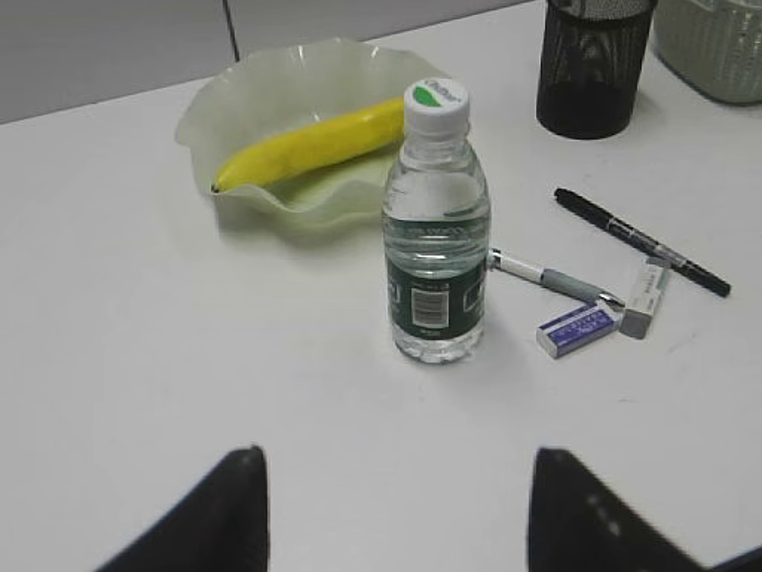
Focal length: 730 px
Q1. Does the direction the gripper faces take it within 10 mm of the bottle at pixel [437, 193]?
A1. no

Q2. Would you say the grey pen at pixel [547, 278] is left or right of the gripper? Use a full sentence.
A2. In this image, the grey pen at pixel [547, 278] sits on the gripper's right.

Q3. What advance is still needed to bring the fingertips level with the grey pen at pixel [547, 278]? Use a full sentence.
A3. Along where the gripper points, the separation between its tips and the grey pen at pixel [547, 278] is 35.6 cm.

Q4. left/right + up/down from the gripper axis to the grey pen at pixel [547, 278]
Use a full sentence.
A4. In the gripper frame, pointing the fingers straight at the grey pen at pixel [547, 278] calls for a shift of 10.5 cm right and 8.1 cm down.

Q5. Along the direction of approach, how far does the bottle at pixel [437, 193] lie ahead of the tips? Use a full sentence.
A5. The approach depth from the fingertips to the bottle at pixel [437, 193] is about 25.7 cm.

